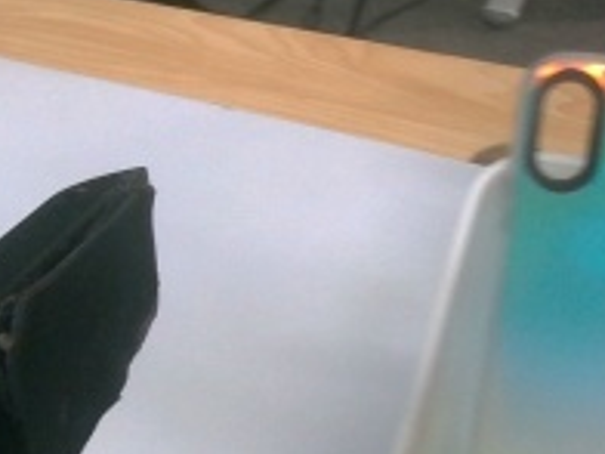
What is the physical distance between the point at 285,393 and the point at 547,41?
1.251 meters

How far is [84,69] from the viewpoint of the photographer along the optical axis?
42.7cm

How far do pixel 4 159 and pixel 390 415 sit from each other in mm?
238

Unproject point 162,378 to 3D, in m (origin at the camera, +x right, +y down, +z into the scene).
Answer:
(-0.053, 0.057, 0.269)

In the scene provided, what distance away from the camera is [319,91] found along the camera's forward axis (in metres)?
0.387

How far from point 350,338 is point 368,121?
0.471ft

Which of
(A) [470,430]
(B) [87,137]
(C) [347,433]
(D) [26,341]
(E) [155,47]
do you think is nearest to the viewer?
(D) [26,341]

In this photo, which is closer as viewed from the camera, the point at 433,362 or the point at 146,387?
the point at 433,362

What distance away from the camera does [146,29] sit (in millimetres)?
448

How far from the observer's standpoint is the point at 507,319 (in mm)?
189

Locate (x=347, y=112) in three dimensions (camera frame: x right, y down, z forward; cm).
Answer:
(2.6, -6.5, 37.3)

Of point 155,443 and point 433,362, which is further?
point 155,443

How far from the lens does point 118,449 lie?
0.255 m

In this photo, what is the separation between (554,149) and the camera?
0.174 m

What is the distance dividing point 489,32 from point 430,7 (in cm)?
15.3

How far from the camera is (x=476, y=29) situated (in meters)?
1.367

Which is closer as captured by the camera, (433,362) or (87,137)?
(433,362)

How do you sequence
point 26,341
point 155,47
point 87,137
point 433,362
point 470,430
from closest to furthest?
point 26,341, point 433,362, point 470,430, point 87,137, point 155,47

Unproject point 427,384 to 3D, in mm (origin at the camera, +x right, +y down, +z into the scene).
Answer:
(29, 36, 154)

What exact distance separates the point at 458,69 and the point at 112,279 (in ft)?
1.096

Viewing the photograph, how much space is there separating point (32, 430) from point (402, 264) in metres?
0.224

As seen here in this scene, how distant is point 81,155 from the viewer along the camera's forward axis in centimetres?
35.1

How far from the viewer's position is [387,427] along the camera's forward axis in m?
0.243
